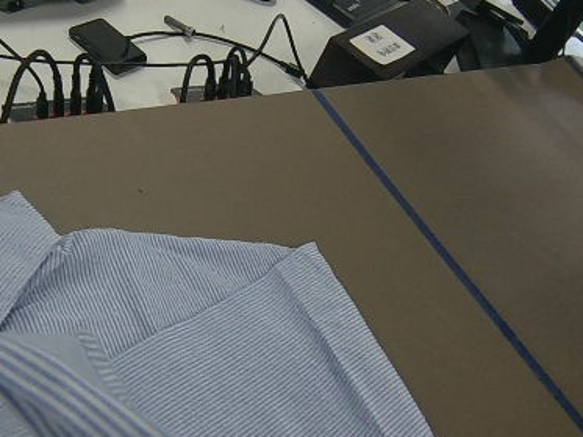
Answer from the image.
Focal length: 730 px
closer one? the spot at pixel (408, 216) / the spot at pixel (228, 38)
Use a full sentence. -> The nearer to the camera, of the spot at pixel (408, 216) and the spot at pixel (228, 38), is the spot at pixel (408, 216).
